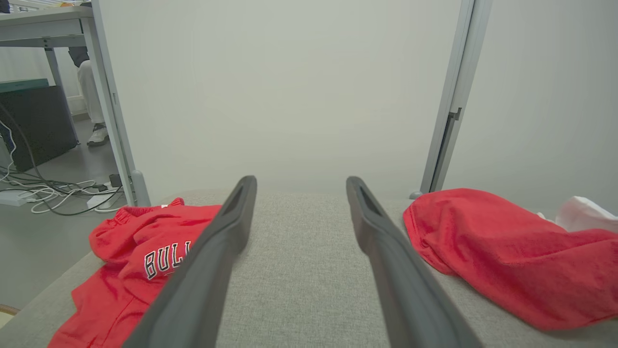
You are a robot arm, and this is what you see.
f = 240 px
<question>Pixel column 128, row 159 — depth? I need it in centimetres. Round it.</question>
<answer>81 cm</answer>
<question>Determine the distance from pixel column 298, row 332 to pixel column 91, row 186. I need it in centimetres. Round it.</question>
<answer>140 cm</answer>
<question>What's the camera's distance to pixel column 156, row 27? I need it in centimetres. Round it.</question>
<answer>63 cm</answer>
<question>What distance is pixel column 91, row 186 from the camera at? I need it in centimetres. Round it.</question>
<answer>113 cm</answer>
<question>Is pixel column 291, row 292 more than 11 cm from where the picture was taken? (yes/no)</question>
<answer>yes</answer>
